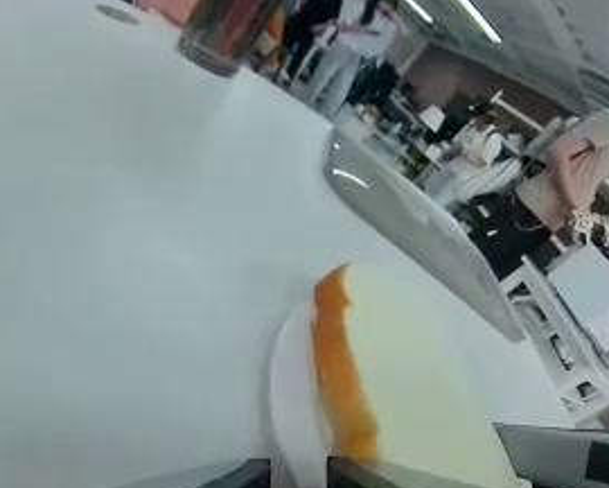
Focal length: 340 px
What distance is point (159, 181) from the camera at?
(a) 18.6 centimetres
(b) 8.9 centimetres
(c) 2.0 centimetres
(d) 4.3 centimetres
a
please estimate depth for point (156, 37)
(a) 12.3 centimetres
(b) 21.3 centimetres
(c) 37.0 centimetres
c
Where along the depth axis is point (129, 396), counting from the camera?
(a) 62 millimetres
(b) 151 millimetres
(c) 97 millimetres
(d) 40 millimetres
c
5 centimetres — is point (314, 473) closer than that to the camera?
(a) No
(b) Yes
a
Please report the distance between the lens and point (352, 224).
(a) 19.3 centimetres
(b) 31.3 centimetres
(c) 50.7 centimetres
b
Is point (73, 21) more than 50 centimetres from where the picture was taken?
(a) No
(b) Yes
a
